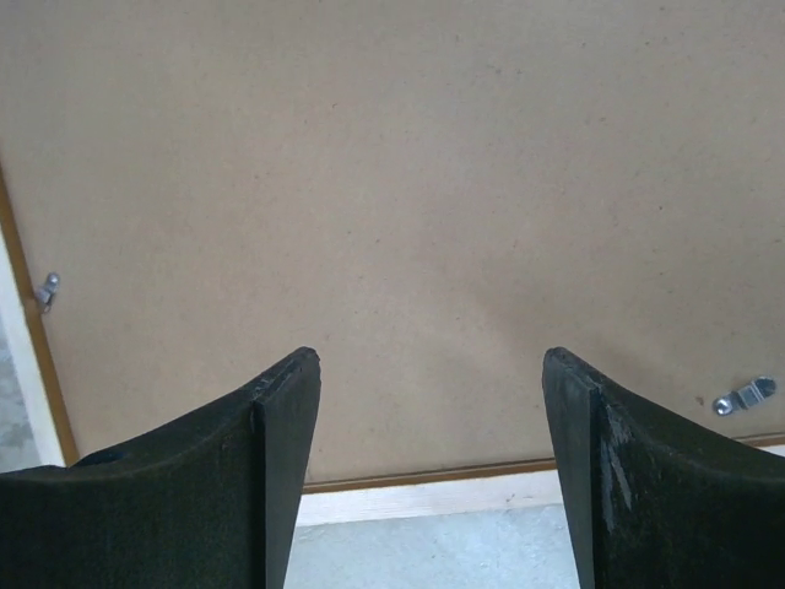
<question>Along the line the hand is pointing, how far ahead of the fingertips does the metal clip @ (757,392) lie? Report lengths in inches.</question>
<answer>0.7 inches</answer>
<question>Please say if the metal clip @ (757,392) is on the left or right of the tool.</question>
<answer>right</answer>
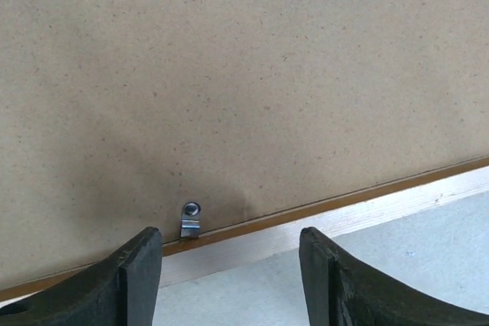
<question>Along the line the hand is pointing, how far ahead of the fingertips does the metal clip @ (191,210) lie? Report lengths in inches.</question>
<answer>0.8 inches</answer>
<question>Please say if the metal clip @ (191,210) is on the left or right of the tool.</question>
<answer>left</answer>
